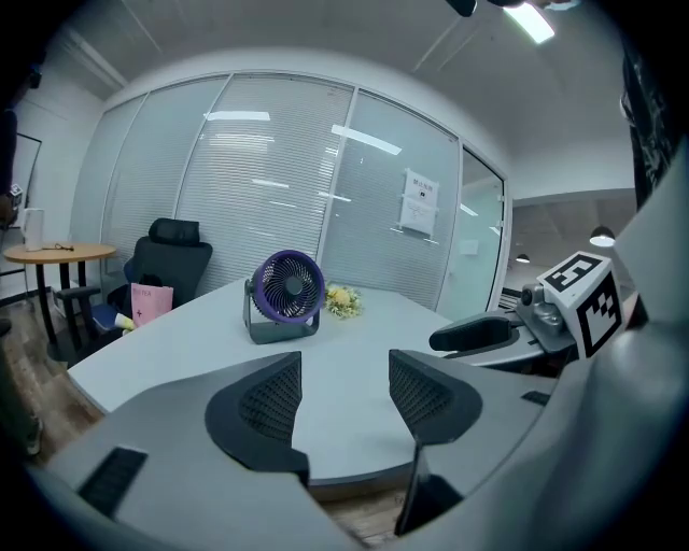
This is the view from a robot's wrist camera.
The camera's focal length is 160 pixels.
Could you check which is nearer to the camera, the spot at column 459, row 304 or the spot at column 360, row 363? Answer in a sentence.
Answer:
The spot at column 360, row 363 is closer to the camera.
Could you check which is nearer to the camera, the spot at column 371, row 132 or the spot at column 218, row 217? Answer in a sentence.
Answer:
The spot at column 218, row 217 is closer to the camera.
Could you check which is nearer to the camera, the spot at column 465, row 245 or the spot at column 427, row 249? Answer in a sentence.
Answer:
The spot at column 427, row 249 is closer to the camera.
Say how far the spot at column 459, row 304 is from the spot at column 360, row 363. Use cm. Tell me briefly.
Answer:
~199.5 cm
How long would a straight line from the spot at column 365, row 196 to the spot at column 371, row 132 be? Use cm. Answer in a sentence.
Answer:
It comes to 56.0 cm.
Work out how far the spot at column 365, row 196 is from the camera's viewpoint. Use cm. Answer in a sentence.
Answer:
That's 109.5 cm.
I want to know how far the spot at column 465, row 245 is from the spot at column 427, row 249. Use cm. Tell me briefly.
Answer:
77.1 cm
